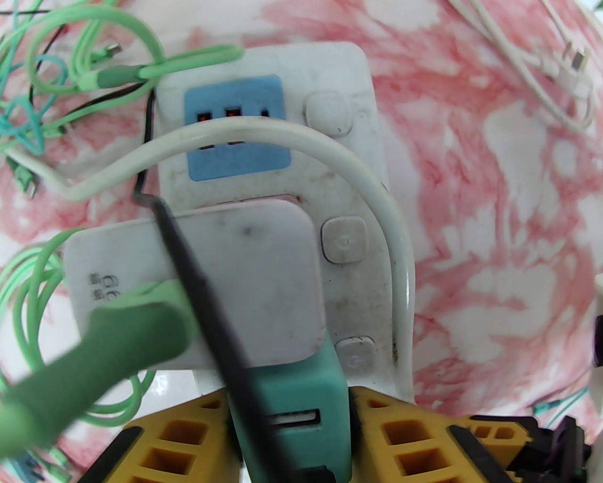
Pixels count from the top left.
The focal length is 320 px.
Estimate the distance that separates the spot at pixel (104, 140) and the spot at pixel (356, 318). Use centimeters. 13.5cm
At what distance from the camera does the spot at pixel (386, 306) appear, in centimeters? 10.5cm
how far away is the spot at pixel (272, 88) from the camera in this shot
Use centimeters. 9.7cm
